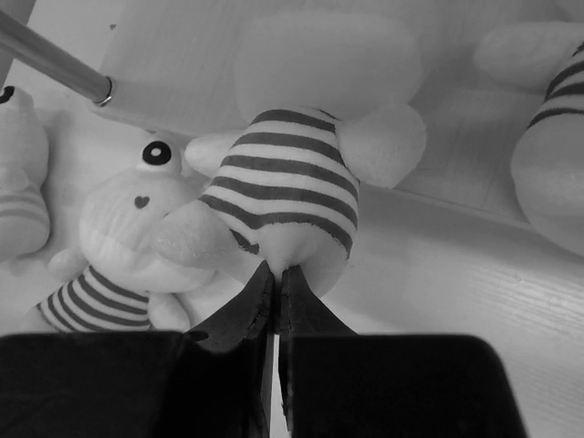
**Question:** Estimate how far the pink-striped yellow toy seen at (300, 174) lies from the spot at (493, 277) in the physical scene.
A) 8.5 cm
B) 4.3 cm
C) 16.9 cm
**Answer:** C

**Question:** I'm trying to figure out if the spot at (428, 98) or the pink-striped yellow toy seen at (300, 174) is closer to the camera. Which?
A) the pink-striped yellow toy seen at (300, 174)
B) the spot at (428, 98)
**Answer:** A

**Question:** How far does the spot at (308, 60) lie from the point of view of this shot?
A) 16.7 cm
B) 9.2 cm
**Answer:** A

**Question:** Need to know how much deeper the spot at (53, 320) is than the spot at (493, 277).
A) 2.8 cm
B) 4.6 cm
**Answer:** B

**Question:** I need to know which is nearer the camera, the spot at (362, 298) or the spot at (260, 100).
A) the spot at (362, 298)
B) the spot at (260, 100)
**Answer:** B

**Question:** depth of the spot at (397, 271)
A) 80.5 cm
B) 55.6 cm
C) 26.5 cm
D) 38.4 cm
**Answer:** C

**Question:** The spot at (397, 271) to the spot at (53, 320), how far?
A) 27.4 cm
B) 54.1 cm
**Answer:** A

